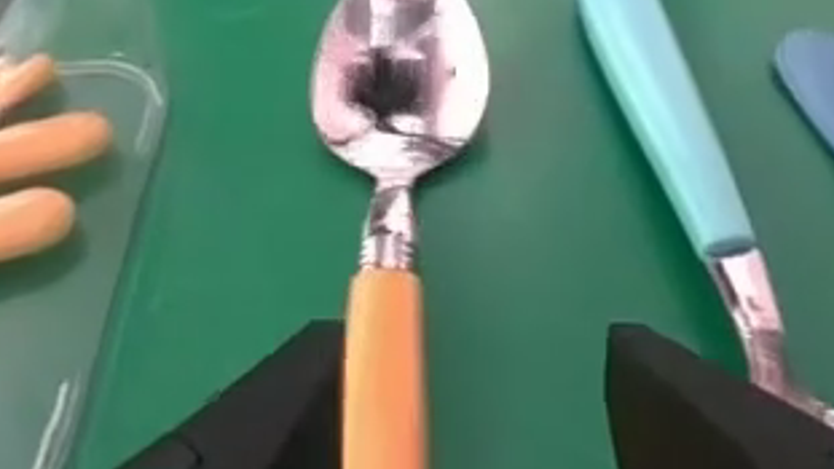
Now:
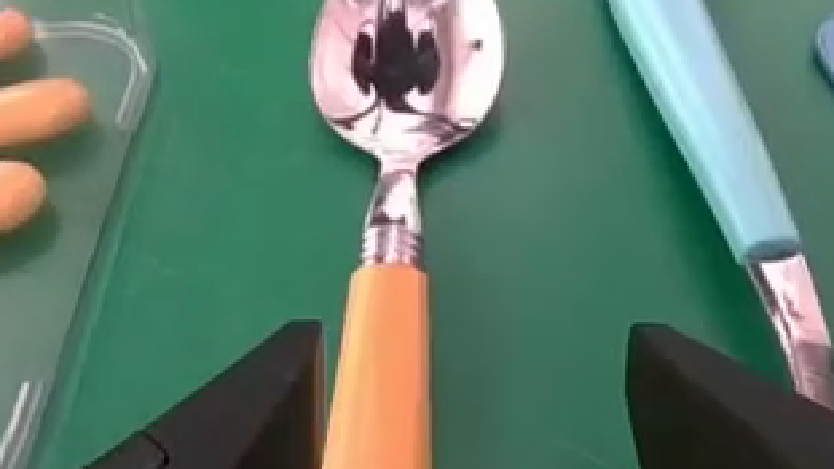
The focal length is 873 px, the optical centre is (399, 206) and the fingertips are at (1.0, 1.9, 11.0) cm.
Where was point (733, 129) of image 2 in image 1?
[696, 141]
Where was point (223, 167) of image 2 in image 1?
[234, 188]
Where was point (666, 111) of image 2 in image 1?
[636, 126]
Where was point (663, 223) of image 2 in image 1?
[635, 228]
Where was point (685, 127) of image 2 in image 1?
[652, 140]
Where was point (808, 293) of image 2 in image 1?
[763, 285]
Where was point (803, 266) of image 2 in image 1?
[758, 260]
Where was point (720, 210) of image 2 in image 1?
[683, 213]
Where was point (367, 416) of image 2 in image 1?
[369, 417]
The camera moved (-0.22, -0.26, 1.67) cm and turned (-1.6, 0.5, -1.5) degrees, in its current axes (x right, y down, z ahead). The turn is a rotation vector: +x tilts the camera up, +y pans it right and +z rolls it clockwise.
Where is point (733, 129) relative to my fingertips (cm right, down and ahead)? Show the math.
In image 1: (696, 141)
Lens distortion: small
Corrected for the turn = (696, 141) rotated by (1.6, -0.5, 1.5) degrees = (690, 124)
Disparity in x = 690 − 733 = -43 px
Pixels from centre = 690 − 399 = 291 px
Depth = (focal length × move right − pixels from centre × move ahead) ÷ disparity = (873 × (-0.22) − 291 × 1.67) ÷ (-43) = (-192.06 − 485.97) ÷ (-43) = -678.03 ÷ (-43) = 15.8 cm
Right of the camera = (x − centre x) × depth ÷ focal length = (733 − 399) × 15.8 ÷ 873 = 6.0 cm
Down from the camera = (y − centre y) × depth ÷ focal length = (129 − 206) × 15.8 ÷ 873 = -1.4 cm
From the fingertips = (right, down, depth) − fingertips = (6.0, -1.4, 15.8) − (1.0, 1.9, 11.0) = (5.0, -3.3, 4.8) cm
Between the fingers? no
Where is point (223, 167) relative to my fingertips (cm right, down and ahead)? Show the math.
In image 1: (234, 188)
Lens distortion: small
Corrected for the turn = (234, 188) rotated by (1.6, -0.5, 1.5) degrees = (227, 159)
Disparity in y = 159 − 167 = -8 px, too small to triangulate
Depth by eye ≈ 17.7 cm
Right of the camera = (x − centre x) × depth ÷ focal length = (223 − 399) × 17.7 ÷ 873 = -3.6 cm
Down from the camera = (y − centre y) × depth ÷ focal length = (167 − 206) × 17.7 ÷ 873 = -0.8 cm
From the fingertips = (right, down, depth) − fingertips = (-3.6, -0.8, 17.7) − (1.0, 1.9, 11.0) = (-4.6, -2.7, 6.7) cm
Between the fingers? no
